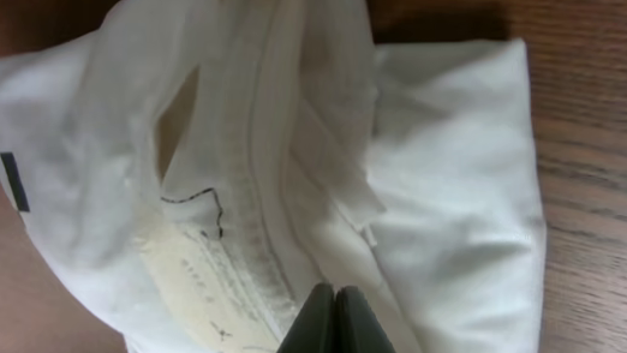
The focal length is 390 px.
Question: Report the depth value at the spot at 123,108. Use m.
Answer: It's roughly 0.138m from the lens.

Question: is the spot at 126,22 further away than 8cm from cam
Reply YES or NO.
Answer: YES

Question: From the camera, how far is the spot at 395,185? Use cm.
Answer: 13.3cm, roughly.

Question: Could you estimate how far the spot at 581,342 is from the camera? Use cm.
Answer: It's 13.7cm away.

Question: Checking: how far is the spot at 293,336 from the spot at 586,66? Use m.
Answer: About 0.106m, straight-line.

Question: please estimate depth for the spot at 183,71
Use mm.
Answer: The depth is 126mm.

